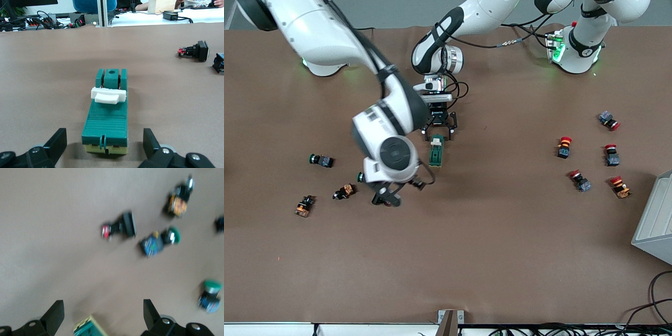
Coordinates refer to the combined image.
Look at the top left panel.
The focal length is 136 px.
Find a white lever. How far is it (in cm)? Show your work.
Pixel: (108, 96)
Opposite edges: (91, 94), (125, 98)
Apparent span = √((125 − 91)² + (98 − 94)²) = 34 px
Actual span ≈ 4.1 cm
Distance from the camera = focal length × actual span ÷ apparent span = 136 × 4.1 ÷ 34 = 16.4 cm
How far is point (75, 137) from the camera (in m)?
0.158
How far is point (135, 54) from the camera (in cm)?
35.6
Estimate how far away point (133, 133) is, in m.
0.159
